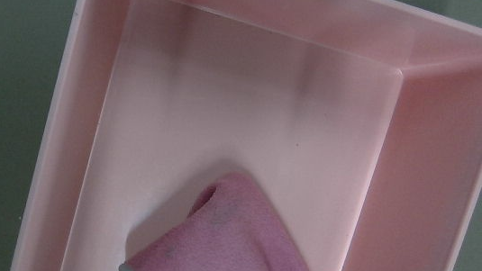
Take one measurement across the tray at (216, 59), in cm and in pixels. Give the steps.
Physical size ≈ 24.4 cm
Edges: (43, 139), (460, 240)
Size in the image = √((460 − 43)² + (240 − 139)²) = 429 px
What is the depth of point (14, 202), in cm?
32.7
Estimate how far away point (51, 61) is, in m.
0.316
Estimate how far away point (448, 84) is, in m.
0.281
